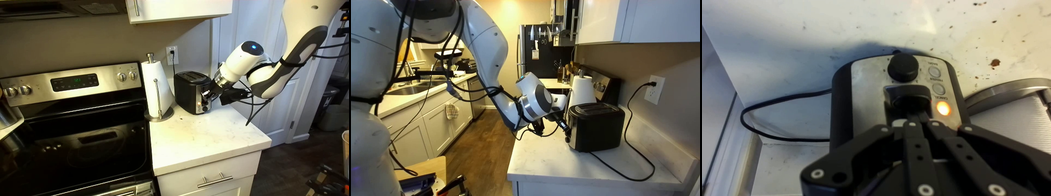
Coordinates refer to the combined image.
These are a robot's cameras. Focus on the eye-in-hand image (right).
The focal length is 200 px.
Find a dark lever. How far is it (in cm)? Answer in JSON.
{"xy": [908, 92], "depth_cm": 16.9}
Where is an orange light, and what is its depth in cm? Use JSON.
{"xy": [943, 108], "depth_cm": 18.1}
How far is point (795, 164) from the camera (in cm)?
45.8
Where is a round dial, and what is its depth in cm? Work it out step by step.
Location: (903, 67)
Endpoints: (888, 64), (918, 71)
Apparent span = √((918 - 888)² + (71 - 64)²) = 31 px
Real span ≈ 2.8 cm
Depth = focal length · real span / apparent span = 200 · 2.8 / 31 = 18.1 cm
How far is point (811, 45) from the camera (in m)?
0.21
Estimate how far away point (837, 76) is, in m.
0.21
